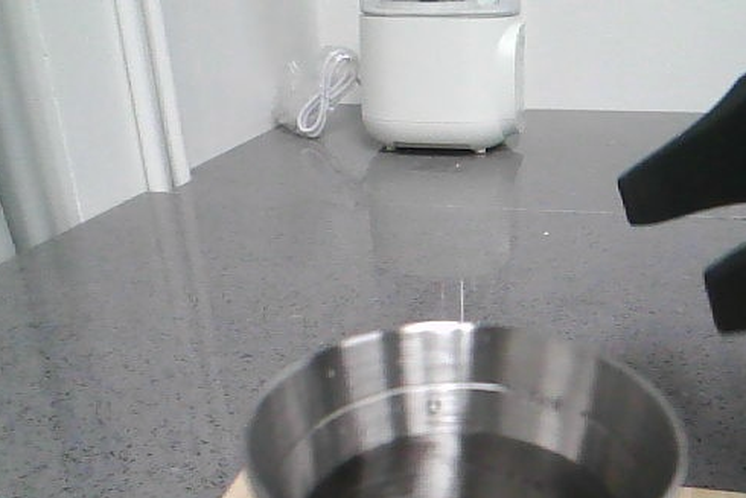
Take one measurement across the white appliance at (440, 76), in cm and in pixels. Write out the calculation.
Real size ~ 20.3 cm
Endpoints: (363, 76), (522, 76)
Size in the image = 522 - 363 = 159 px
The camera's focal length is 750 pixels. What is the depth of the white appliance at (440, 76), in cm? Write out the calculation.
Distance from the camera = focal length * real size / size in the image = 750 * 20.3 / 159 = 95.8 cm
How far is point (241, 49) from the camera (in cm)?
99.5
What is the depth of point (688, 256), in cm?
63.2
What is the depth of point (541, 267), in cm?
61.1
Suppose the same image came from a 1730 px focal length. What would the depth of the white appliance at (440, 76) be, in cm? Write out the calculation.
Distance from the camera = focal length * real size / size in the image = 1730 * 20.3 / 159 = 220.9 cm
